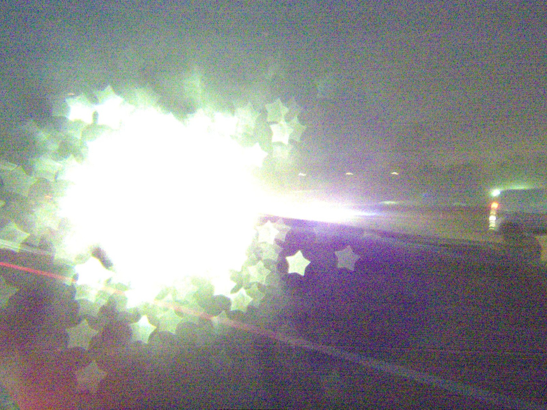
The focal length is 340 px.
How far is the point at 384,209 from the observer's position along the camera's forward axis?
109 feet

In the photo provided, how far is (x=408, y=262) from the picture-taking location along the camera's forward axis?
8.02 meters

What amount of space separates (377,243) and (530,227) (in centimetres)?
524

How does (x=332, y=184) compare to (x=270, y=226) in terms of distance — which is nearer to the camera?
(x=270, y=226)

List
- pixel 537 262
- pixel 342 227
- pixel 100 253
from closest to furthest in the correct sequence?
pixel 537 262 < pixel 100 253 < pixel 342 227

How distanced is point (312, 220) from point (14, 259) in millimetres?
9540

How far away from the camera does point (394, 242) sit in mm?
9112

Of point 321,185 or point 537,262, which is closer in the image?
point 537,262

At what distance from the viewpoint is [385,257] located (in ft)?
29.7

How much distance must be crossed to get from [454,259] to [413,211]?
23.7 metres

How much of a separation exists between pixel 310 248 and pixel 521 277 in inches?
183

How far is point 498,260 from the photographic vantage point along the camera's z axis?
661 cm

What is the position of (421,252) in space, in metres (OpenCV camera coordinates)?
(3.66, 1.14, 8.73)

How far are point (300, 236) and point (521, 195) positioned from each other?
7.30m

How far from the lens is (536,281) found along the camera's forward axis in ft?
20.1

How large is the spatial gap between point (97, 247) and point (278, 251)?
20.3 ft

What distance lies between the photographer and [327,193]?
2651 inches

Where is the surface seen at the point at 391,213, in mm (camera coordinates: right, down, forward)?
(10906, 711, 32349)

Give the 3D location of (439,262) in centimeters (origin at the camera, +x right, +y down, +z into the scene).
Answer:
(364, 123, 776)

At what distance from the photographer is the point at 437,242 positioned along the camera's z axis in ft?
27.2

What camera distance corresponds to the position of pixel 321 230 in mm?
11919

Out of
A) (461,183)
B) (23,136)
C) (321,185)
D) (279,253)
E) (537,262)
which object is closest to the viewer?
(537,262)
